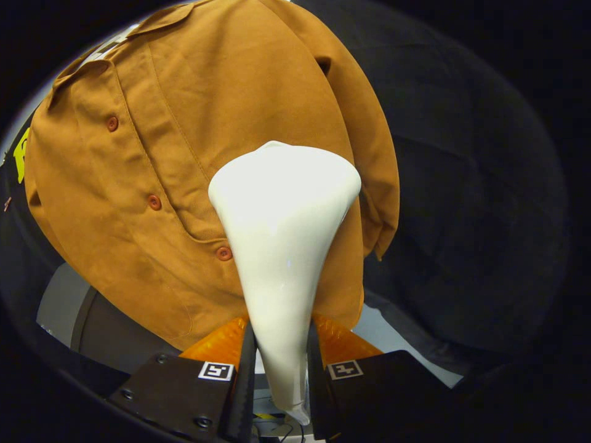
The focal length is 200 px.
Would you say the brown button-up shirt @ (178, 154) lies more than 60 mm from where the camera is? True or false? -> True.
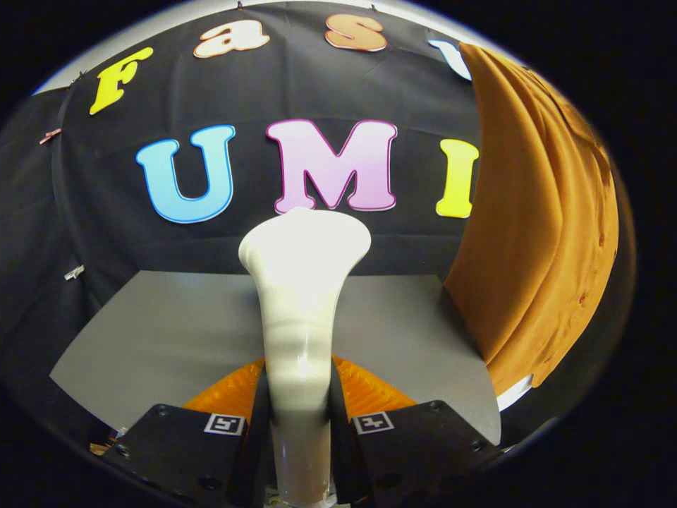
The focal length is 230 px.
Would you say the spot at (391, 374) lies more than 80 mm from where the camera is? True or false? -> True.
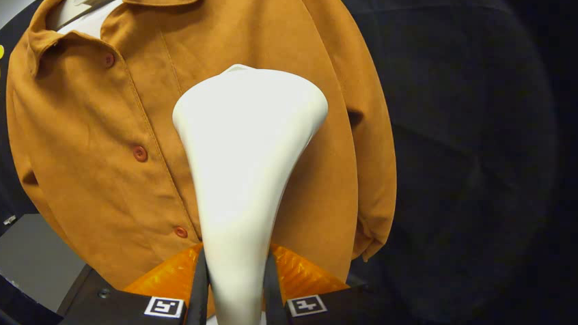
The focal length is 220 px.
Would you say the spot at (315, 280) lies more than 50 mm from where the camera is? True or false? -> True.
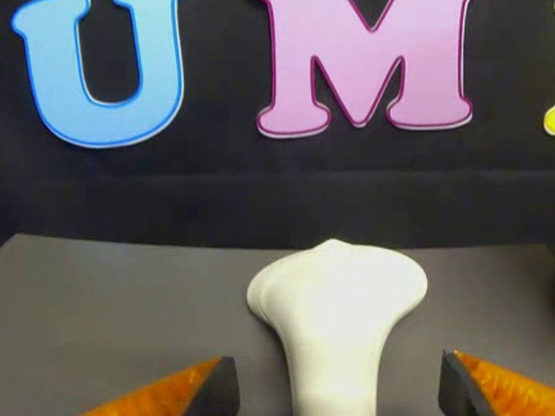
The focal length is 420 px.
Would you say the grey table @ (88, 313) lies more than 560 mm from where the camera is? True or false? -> False.
